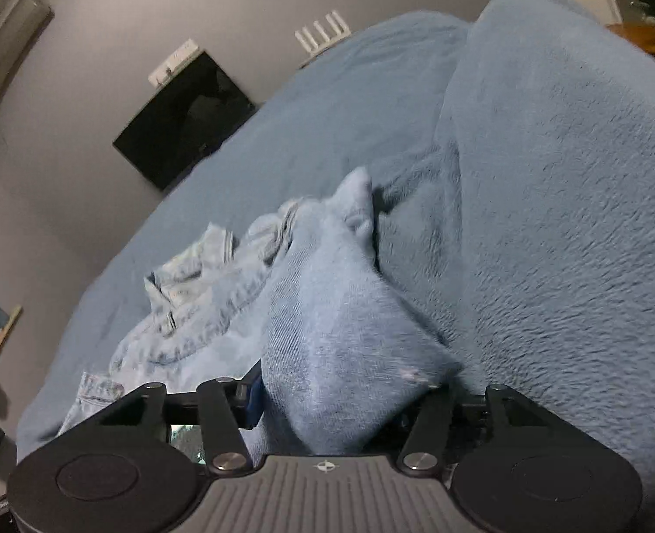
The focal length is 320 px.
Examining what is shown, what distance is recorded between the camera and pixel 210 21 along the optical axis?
1.472 meters

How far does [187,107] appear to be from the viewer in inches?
63.70

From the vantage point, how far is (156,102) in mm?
1556

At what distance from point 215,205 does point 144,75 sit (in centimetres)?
166.4

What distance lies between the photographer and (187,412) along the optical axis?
0.274 feet

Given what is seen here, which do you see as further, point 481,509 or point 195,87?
point 195,87

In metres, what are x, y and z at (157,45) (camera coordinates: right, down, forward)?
(-1.004, -1.357, 1.478)

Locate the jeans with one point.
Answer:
[324,325]

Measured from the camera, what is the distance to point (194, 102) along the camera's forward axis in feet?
5.300

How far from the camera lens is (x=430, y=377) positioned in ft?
0.295

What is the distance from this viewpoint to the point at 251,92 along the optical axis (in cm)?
175.1

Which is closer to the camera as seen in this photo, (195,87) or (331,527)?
(331,527)

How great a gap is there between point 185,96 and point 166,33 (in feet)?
1.607

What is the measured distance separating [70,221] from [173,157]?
1021mm

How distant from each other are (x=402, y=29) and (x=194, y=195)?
70.1cm

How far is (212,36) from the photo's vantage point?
152.6cm

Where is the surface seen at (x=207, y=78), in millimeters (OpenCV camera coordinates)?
(-659, -1067, 1564)

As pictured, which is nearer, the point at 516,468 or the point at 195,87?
the point at 516,468
